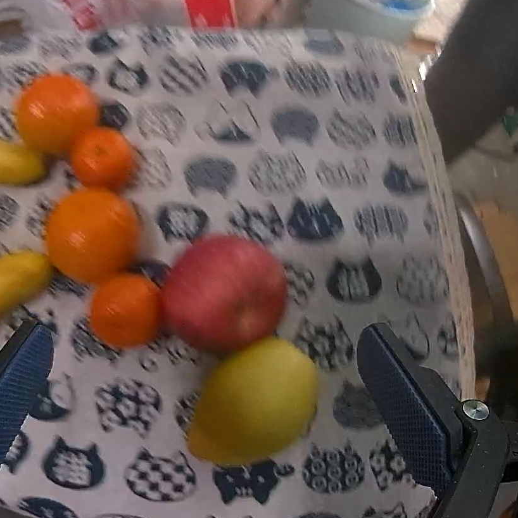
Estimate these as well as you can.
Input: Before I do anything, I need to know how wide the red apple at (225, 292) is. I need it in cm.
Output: It's about 6.9 cm across.
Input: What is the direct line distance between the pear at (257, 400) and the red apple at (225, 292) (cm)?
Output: They're about 5.8 cm apart.
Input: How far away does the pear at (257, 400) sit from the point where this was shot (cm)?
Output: 17.8 cm or so.
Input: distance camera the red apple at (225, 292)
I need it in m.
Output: 0.198 m, roughly.
